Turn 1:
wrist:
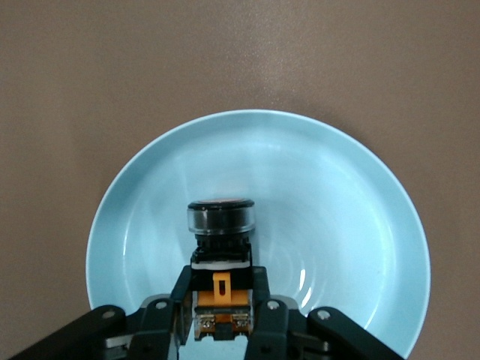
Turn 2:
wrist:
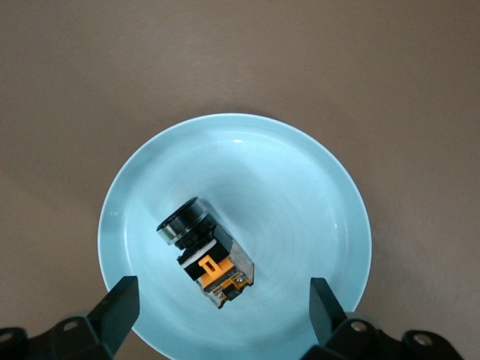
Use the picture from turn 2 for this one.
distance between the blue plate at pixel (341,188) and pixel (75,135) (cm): 19.2
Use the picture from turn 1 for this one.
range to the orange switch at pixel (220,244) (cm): 14.7
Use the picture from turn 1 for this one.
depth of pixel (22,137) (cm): 17.2
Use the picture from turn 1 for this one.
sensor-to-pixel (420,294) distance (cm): 15.4
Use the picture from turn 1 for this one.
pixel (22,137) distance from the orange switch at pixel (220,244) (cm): 13.6
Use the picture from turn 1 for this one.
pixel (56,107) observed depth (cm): 16.8
